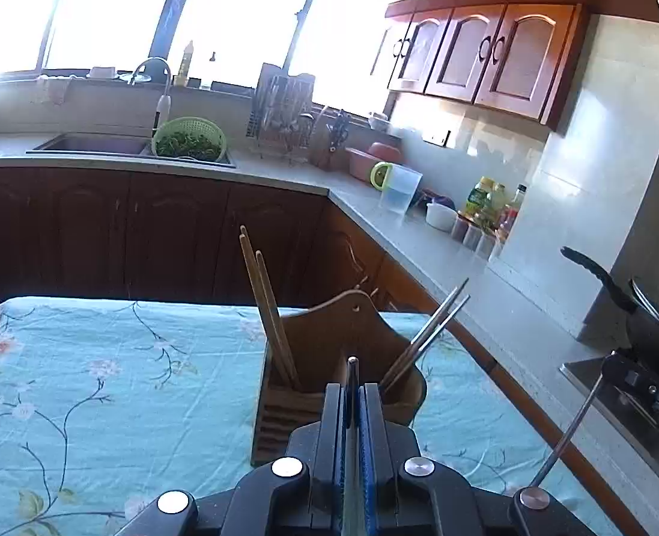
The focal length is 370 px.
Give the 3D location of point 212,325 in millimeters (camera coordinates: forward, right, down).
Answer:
(540, -171, 82)

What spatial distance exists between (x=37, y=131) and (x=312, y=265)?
1.489m

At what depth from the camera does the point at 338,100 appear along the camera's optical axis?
6.755ft

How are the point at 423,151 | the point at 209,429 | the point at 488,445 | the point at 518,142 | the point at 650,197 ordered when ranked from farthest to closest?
the point at 423,151
the point at 518,142
the point at 650,197
the point at 488,445
the point at 209,429

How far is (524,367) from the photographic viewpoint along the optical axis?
1.986 ft

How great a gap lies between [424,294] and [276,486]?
33.38 inches

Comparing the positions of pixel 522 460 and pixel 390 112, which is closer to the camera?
pixel 522 460

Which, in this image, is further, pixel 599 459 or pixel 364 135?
pixel 364 135

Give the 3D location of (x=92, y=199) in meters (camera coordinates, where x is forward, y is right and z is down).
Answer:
(1.091, -0.790, -0.241)

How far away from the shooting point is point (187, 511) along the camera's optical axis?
58mm

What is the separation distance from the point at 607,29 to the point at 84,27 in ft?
7.119

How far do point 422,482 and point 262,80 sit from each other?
1873mm

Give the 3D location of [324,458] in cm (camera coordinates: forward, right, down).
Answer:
(8.2, -0.2, 4.4)

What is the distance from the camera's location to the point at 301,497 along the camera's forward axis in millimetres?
70

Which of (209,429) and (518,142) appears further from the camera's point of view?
(518,142)

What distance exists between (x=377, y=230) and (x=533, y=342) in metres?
0.568

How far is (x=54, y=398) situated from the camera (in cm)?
34.5

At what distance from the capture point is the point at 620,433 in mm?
470

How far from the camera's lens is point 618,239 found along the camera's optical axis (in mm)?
740

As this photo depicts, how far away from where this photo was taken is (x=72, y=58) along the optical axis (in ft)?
4.557

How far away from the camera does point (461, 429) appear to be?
49.9 cm

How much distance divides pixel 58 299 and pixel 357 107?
1.996 m

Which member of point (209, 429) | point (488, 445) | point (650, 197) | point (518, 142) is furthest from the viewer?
point (518, 142)
